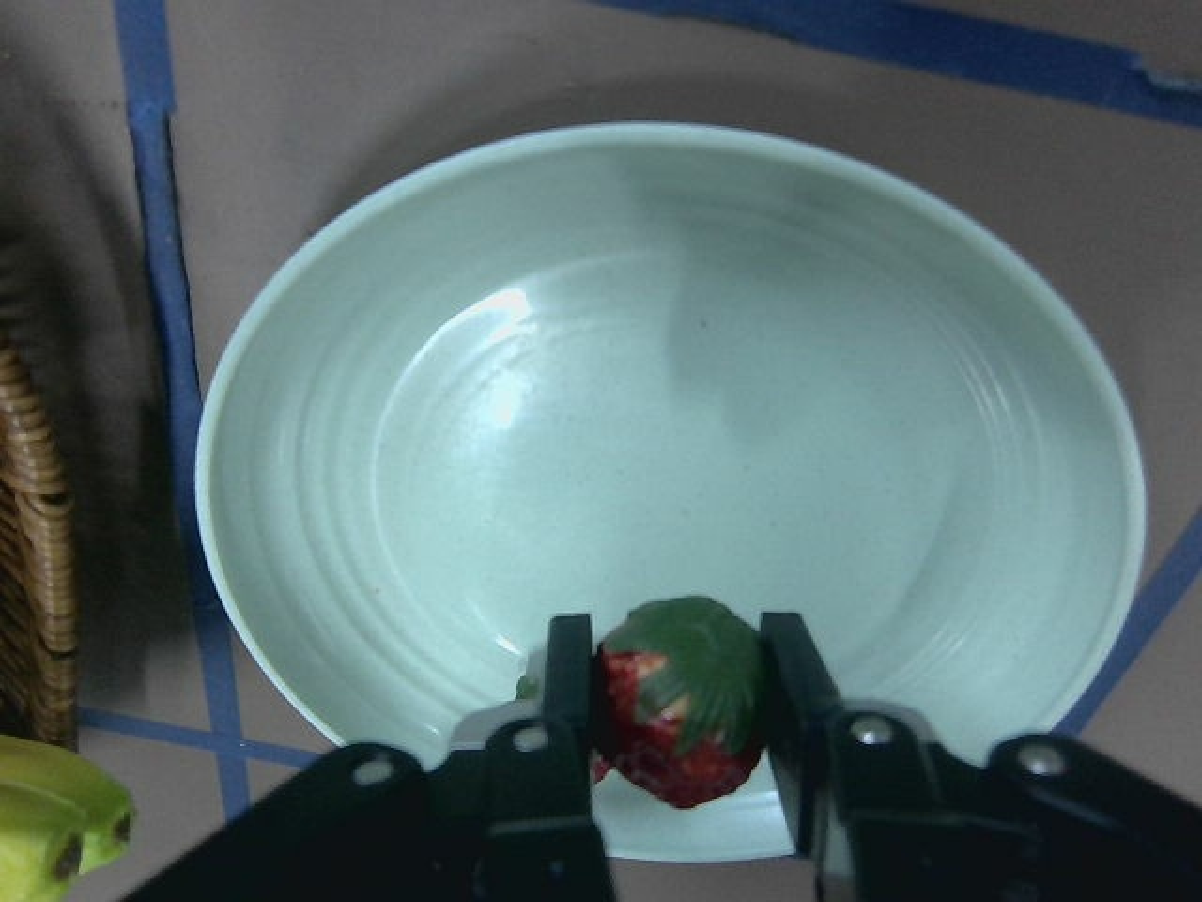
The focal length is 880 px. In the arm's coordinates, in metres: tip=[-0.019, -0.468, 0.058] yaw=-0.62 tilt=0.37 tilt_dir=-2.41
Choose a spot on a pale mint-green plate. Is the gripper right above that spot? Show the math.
Pale mint-green plate: at (598, 371)
Spot straight below the gripper: (679, 661)
Gap right in the image ≈ -0.019 m
Gap up in the image ≈ 0.035 m
Image right, in the arm's axes = (cos(yaw), sin(yaw)) = (cos(-0.62), sin(-0.62)) = (0.814, -0.581)
Image up, in the arm's axes = (-sin(yaw), cos(yaw)) = (0.581, 0.814)
Move = gap right × image right + gap up × image up = -0.019 × (0.814, -0.581) + 0.035 × (0.581, 0.814) = (0.005, 0.040) m
Target = tip + move = (-0.019, -0.468) + (0.005, 0.040) = (-0.014, -0.428) m
Length of the move = √(0.005² + 0.040²) = 0.040 m
Lined up (within 0.02 m)? 0.040 ≥ 0.02, so no
